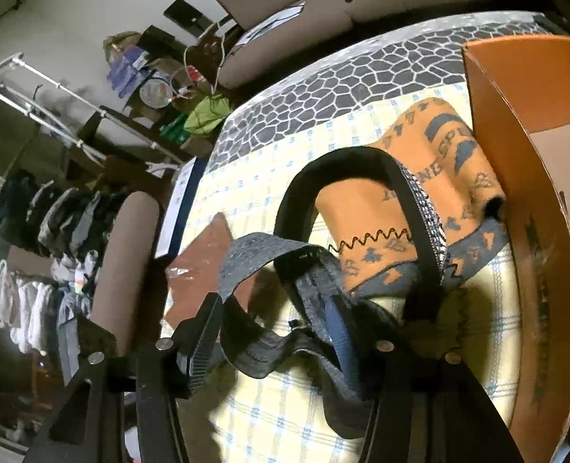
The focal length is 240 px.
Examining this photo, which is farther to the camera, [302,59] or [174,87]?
[174,87]

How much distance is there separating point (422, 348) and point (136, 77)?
181.6 centimetres

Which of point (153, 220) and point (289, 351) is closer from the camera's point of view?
point (289, 351)

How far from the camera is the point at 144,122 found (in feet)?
4.694

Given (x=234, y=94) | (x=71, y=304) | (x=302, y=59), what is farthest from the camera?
(x=234, y=94)

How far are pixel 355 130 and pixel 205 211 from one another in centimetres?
24.7

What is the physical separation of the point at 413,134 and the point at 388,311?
5.61 inches

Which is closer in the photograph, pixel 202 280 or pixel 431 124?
pixel 431 124

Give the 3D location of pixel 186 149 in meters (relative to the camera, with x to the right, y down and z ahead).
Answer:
(-0.612, -0.519, 1.371)

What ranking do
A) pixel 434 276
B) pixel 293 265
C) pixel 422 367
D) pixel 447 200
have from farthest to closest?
pixel 293 265, pixel 447 200, pixel 434 276, pixel 422 367

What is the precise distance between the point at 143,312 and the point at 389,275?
794 mm

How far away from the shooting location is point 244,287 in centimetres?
24.3

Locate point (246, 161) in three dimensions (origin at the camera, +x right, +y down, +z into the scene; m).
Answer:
(-0.057, -0.105, 0.350)

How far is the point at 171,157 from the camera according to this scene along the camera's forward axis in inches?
43.97

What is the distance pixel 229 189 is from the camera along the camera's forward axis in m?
0.345

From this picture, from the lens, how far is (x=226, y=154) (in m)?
0.405

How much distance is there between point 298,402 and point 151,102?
1.716 metres

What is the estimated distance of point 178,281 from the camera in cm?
31.9

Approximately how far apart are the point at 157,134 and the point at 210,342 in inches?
51.28

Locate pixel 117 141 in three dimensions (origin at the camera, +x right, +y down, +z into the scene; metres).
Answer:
(-1.071, -0.590, 1.210)

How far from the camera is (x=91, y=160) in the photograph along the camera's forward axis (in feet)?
2.497

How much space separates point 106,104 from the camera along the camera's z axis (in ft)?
3.921

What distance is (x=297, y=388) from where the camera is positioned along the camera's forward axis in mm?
165
